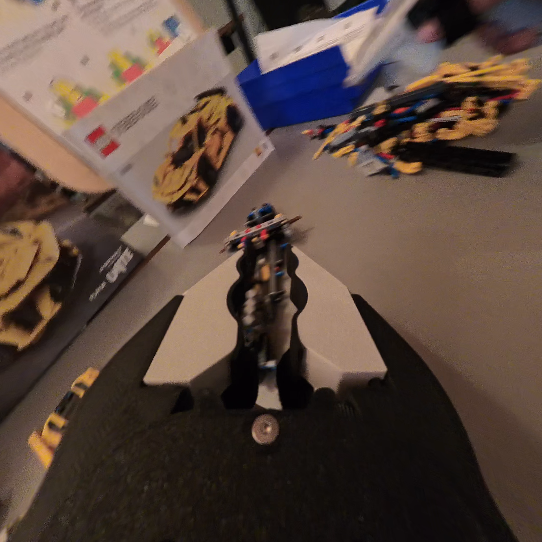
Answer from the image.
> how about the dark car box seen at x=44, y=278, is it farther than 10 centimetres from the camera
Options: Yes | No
Yes
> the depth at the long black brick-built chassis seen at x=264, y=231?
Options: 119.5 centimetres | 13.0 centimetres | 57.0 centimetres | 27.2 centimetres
27.2 centimetres
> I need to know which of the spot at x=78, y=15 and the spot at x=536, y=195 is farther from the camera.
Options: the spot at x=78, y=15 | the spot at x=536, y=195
the spot at x=78, y=15
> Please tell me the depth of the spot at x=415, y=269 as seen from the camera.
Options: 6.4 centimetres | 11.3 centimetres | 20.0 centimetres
20.0 centimetres
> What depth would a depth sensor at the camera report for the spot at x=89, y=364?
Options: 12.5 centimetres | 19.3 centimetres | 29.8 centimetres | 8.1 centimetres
29.8 centimetres
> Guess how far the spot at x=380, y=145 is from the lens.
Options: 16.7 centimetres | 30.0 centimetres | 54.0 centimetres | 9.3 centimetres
30.0 centimetres
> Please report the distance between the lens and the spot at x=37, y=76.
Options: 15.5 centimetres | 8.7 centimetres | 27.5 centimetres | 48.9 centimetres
27.5 centimetres
